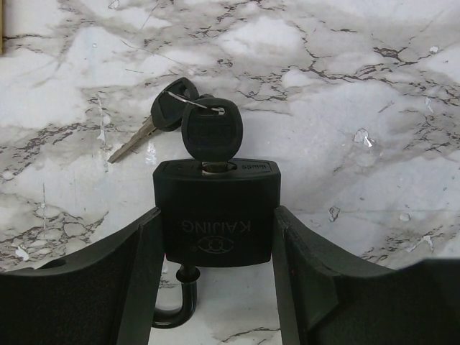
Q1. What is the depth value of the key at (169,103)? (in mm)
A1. 139 mm

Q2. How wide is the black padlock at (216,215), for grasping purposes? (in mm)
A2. 51 mm

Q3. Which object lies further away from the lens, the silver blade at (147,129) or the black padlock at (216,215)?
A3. the silver blade

